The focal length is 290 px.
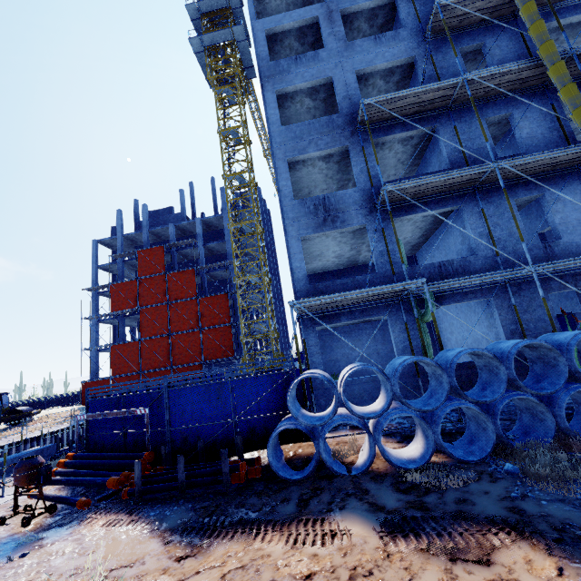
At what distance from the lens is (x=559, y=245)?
11312 millimetres

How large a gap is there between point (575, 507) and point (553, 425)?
241 centimetres

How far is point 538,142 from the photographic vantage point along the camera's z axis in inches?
483

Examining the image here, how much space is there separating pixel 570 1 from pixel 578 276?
1291cm

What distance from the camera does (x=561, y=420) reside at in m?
6.06

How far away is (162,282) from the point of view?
37.5 meters

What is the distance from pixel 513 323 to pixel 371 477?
8702 mm

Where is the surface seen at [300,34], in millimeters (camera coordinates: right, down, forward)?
(590, -14497, 16422)

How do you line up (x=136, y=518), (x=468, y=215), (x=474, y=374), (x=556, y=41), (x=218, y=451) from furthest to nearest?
(x=556, y=41) > (x=468, y=215) > (x=474, y=374) > (x=218, y=451) > (x=136, y=518)

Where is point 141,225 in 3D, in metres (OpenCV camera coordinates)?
(-24.06, -10.46, 46.81)

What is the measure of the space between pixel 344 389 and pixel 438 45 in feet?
54.3

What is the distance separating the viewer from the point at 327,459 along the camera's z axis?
21.1ft

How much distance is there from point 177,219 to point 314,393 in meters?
42.5

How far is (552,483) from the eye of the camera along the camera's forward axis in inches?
190

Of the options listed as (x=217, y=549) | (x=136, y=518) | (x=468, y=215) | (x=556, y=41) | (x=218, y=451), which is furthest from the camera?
(x=556, y=41)

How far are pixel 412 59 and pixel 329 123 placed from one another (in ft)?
17.3

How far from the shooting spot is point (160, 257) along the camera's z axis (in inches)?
1507

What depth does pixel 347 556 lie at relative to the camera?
402cm

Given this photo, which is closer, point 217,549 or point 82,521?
point 217,549

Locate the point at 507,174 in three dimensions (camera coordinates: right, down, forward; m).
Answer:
(8.58, -4.57, 11.47)

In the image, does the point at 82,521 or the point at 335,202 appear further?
the point at 335,202

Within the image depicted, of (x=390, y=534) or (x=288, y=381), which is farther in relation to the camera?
(x=288, y=381)

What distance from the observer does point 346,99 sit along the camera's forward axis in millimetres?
13938
